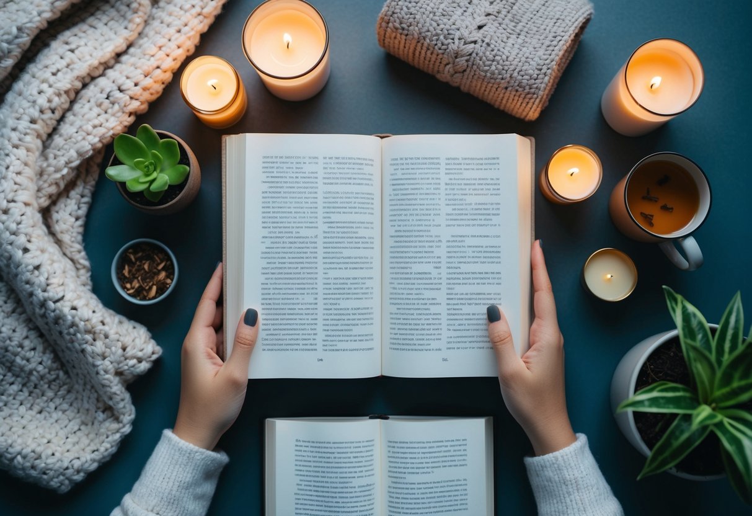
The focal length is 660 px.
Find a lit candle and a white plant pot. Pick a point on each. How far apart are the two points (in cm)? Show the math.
Lit candle: at (653, 87), depth ≈ 56.3 cm
White plant pot: at (627, 391), depth ≈ 53.5 cm
Gap across the image ≈ 25.6 cm
Depth gap = 56.3 − 53.5 = 2.8 cm
Straight-line distance = √(gap across the image² + depth gap²) = √(25.6² + 2.8²) = 25.8 cm
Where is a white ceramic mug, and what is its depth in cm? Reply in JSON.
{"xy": [671, 237], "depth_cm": 54.5}
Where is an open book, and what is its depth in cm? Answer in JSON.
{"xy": [376, 251], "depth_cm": 57.3}
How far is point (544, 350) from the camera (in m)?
0.56
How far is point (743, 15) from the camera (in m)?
0.61
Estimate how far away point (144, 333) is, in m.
0.58
